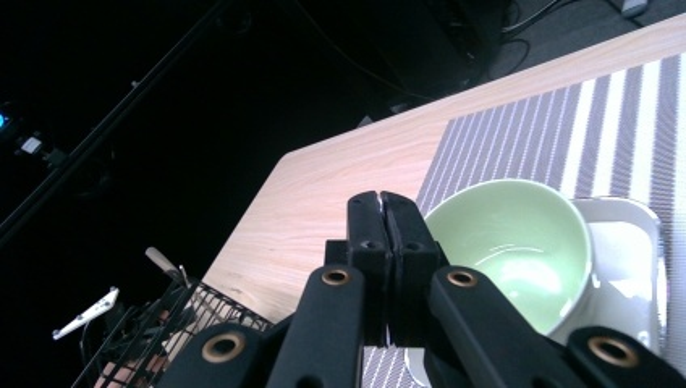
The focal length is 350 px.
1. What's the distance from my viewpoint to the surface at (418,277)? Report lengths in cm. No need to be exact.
8 cm
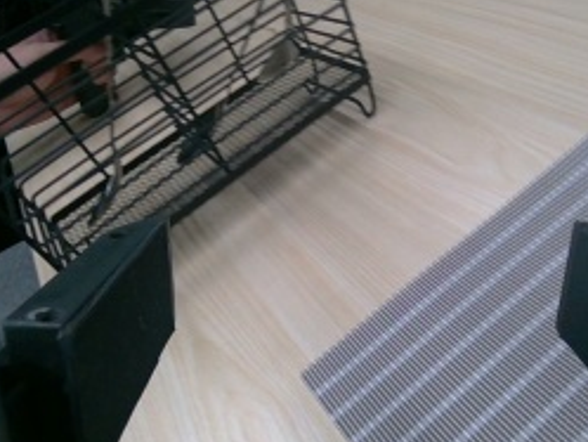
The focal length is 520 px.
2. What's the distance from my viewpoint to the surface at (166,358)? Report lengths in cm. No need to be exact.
25 cm
